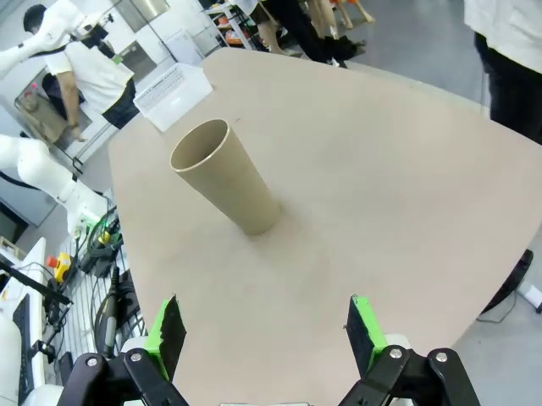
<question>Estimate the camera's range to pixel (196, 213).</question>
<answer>21.0in.</answer>
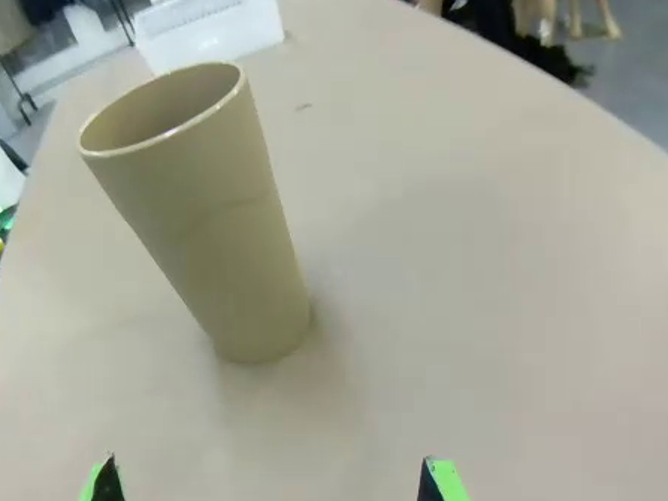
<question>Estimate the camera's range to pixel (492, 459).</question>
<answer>9.5in.</answer>
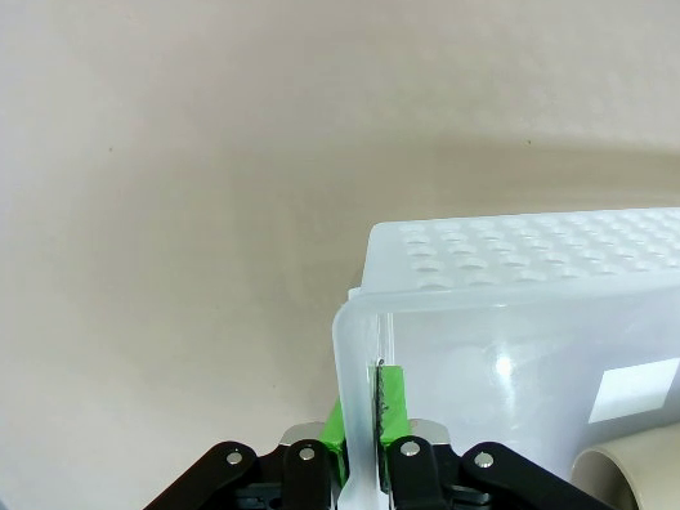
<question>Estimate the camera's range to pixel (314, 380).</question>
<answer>9.2in.</answer>
